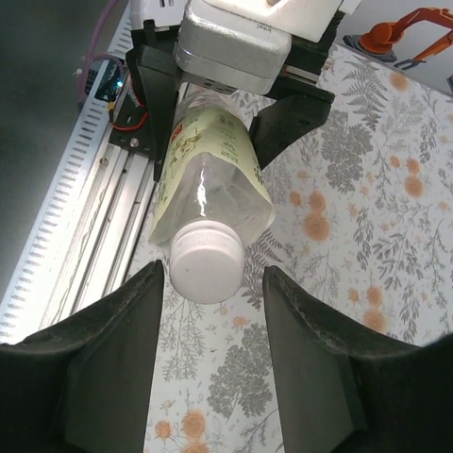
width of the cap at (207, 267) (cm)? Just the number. 2.9
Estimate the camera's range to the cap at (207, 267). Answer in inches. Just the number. 5.6
